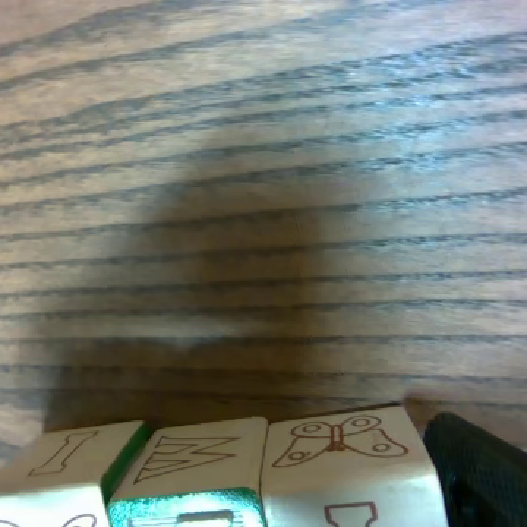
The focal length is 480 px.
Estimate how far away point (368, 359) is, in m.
0.107
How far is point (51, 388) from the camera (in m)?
0.125
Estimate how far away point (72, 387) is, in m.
0.124
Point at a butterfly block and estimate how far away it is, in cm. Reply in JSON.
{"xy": [349, 469], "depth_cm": 7.9}
